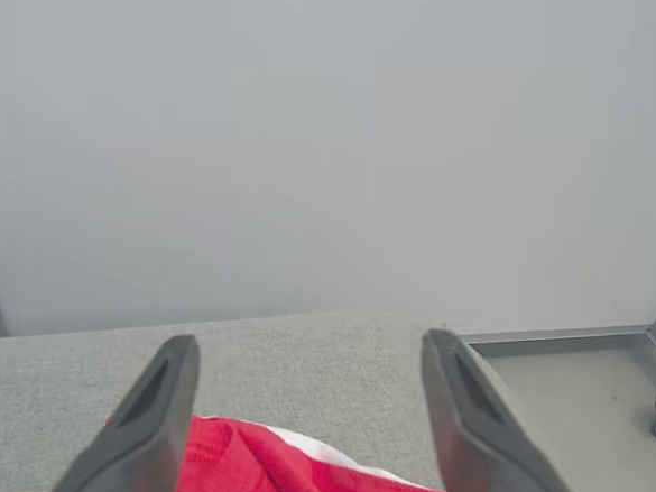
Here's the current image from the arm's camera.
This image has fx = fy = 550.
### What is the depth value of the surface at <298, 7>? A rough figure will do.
The surface at <298, 7> sits about 49 cm away.

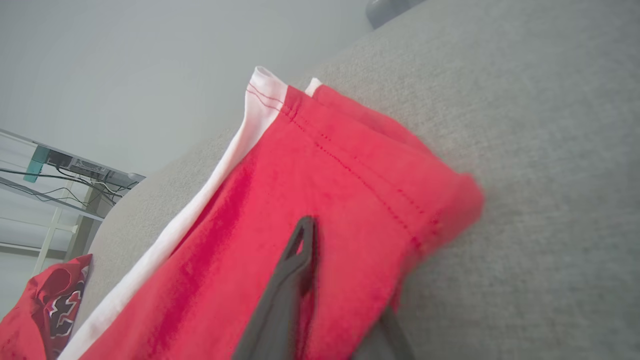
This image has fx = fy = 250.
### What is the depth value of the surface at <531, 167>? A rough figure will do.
The surface at <531, 167> sits about 8 cm away.

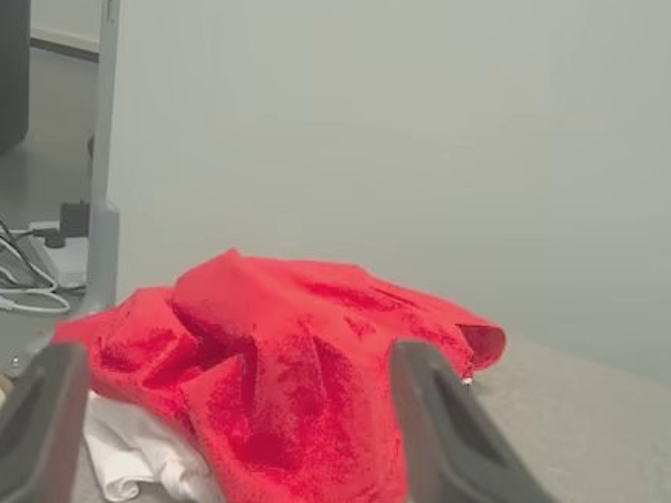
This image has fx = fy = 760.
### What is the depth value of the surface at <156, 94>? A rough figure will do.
The surface at <156, 94> sits about 92 cm away.

